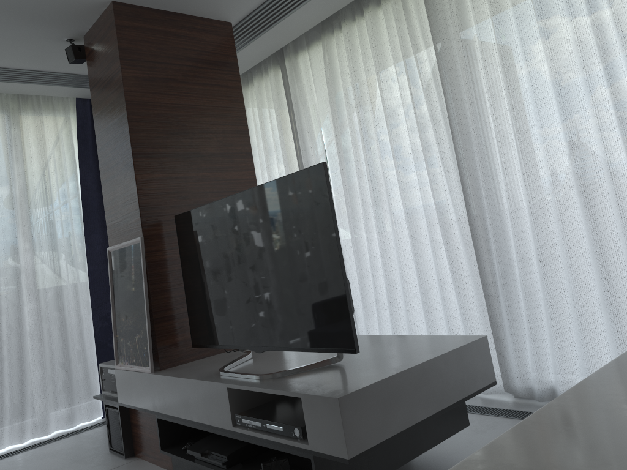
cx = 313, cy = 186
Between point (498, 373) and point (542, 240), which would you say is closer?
point (542, 240)

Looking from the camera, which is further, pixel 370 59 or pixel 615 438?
pixel 370 59

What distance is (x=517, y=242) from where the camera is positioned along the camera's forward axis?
2851 mm

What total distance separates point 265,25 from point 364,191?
1322mm

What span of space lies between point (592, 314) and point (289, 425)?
1.61 metres

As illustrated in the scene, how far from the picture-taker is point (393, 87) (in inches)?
138

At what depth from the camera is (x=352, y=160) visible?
12.6ft

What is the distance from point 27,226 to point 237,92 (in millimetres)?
1980

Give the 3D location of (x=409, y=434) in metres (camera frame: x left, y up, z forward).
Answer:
(-0.38, -0.97, 2.12)

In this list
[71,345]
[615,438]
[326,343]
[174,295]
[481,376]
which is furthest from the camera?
[71,345]

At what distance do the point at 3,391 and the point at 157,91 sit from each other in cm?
242

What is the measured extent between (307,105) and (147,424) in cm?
241

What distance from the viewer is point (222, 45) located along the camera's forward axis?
11.4 ft

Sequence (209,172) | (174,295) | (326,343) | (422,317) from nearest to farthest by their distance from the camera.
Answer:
(326,343) < (174,295) < (209,172) < (422,317)

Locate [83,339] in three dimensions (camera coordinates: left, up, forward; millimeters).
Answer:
(1770, -1180, 4164)

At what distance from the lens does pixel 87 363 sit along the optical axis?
4162 mm

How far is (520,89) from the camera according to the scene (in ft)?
9.25

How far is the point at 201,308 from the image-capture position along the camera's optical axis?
108 inches

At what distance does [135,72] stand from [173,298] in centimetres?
128

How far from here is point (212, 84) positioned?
337 cm

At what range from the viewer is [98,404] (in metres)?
4.18

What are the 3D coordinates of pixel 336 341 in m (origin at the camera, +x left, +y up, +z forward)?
(-0.08, -0.57, 2.00)

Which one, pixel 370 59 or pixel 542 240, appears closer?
pixel 542 240
